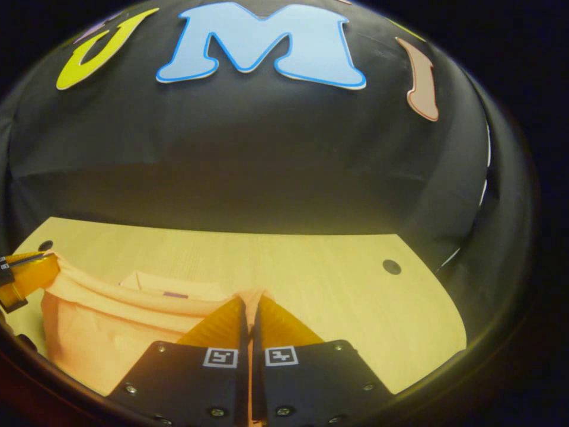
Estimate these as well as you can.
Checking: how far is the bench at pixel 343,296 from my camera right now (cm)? 26.7cm.
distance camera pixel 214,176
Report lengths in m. 0.296m.
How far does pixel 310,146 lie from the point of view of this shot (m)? 0.295m.
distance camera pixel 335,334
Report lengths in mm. 200mm.
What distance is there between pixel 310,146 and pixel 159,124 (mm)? 254mm.
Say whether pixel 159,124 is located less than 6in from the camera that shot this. No.
